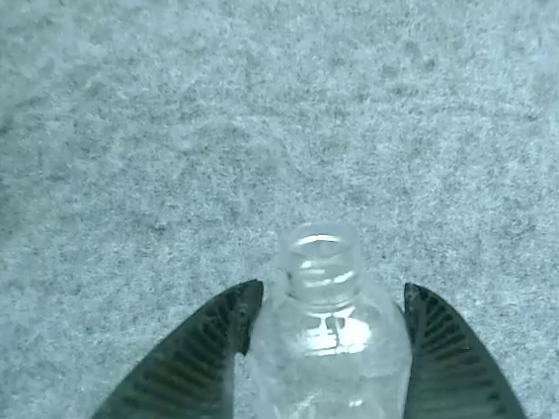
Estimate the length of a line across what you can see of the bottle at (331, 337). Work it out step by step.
Actual size ≈ 3.8 cm
Edge pixels: (251, 337), (408, 337)
Size in pixels = 408 - 251 = 157 px
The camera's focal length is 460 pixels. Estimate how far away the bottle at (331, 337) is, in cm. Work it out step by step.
Distance = focal length × actual size / size in pixels = 460 × 3.8 / 157 = 11.1 cm
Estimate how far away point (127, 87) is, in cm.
17.3
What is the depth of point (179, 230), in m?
0.181
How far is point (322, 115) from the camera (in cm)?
18.4
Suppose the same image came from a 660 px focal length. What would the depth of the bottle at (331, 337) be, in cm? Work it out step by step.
Distance = focal length × actual size / size in pixels = 660 × 3.8 / 157 = 16.0 cm
